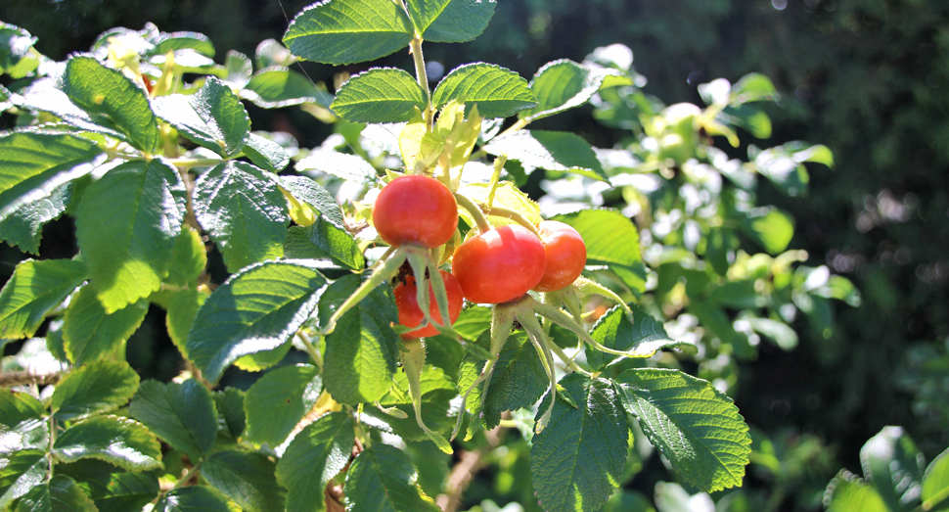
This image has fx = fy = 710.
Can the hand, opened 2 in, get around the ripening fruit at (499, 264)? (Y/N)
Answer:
Y
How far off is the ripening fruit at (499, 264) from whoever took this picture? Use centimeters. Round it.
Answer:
18 cm
